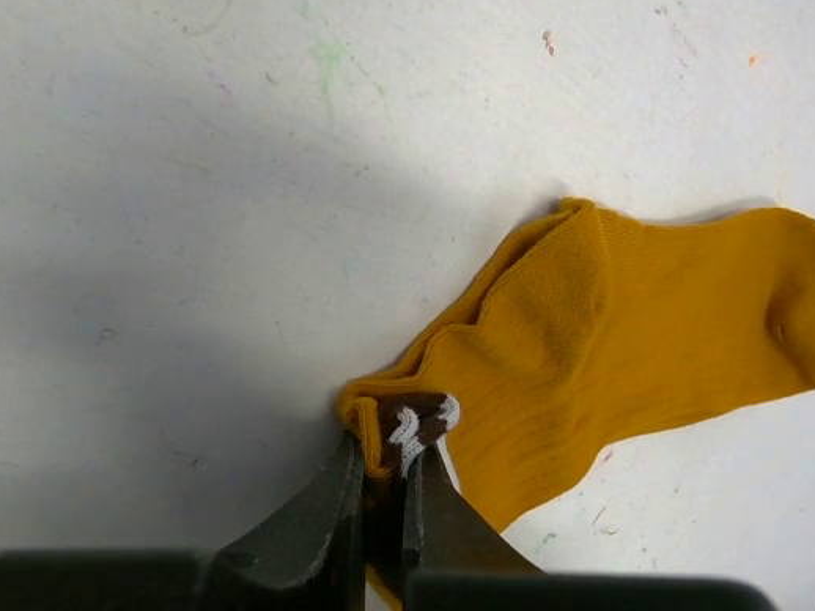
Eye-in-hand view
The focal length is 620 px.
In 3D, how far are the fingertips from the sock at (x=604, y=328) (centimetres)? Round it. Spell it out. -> Eight centimetres
